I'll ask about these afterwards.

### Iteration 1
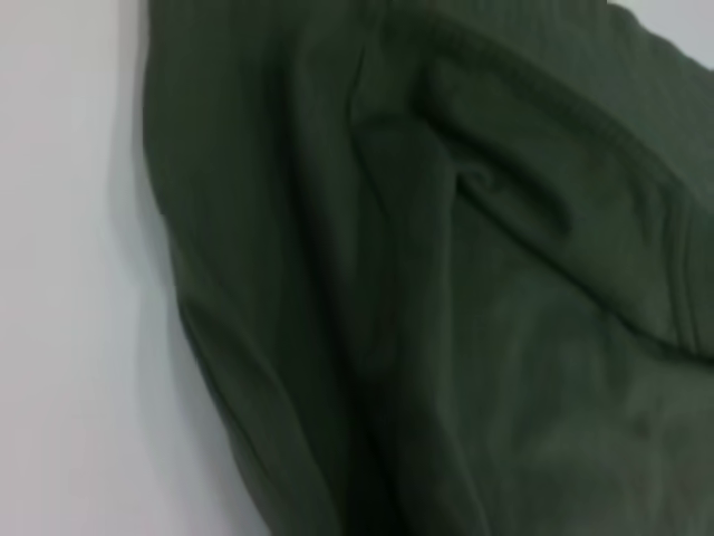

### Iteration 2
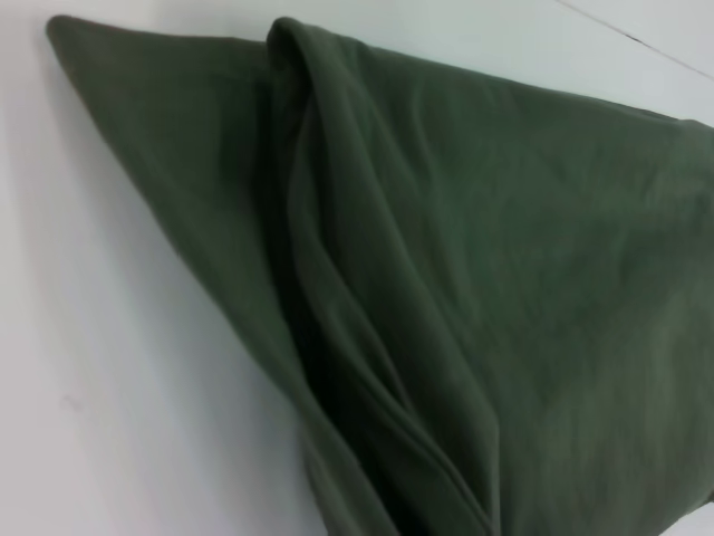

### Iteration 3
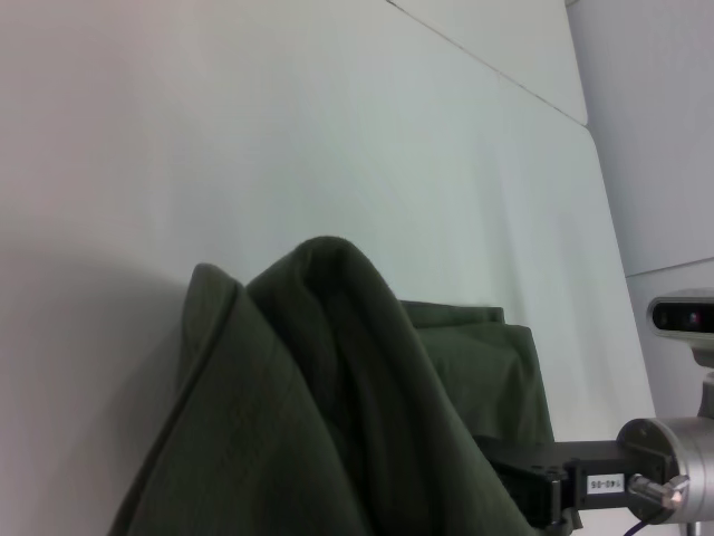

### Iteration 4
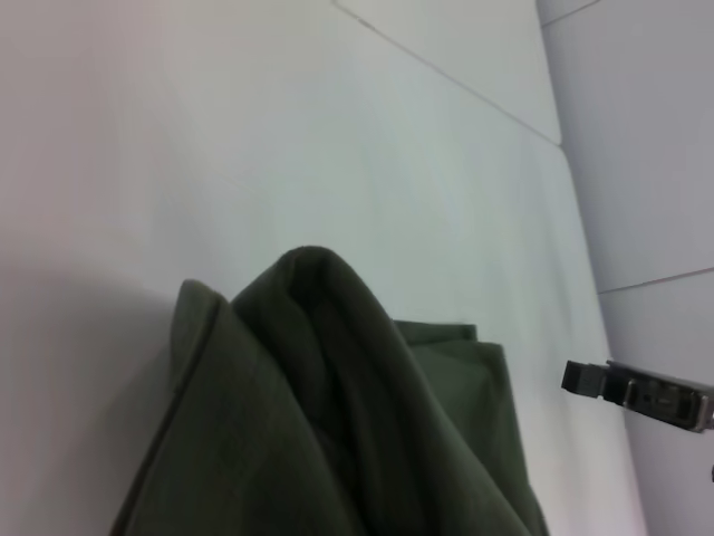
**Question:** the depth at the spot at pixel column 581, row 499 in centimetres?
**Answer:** ~67.4 cm

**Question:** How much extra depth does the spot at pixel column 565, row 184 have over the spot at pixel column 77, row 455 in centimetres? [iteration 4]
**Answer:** ~61.7 cm

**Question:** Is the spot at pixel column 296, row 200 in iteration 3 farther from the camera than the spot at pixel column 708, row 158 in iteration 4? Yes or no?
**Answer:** no

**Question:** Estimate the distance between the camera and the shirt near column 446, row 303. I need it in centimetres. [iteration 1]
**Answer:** ~25.7 cm

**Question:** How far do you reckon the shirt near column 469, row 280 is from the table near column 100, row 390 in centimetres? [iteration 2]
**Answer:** ~15.5 cm

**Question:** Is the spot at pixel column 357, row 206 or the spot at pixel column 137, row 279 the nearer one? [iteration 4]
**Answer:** the spot at pixel column 137, row 279

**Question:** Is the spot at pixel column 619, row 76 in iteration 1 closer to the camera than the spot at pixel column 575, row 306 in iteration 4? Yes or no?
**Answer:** yes

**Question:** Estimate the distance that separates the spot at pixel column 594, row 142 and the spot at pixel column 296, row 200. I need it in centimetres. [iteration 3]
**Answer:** ~65.1 cm

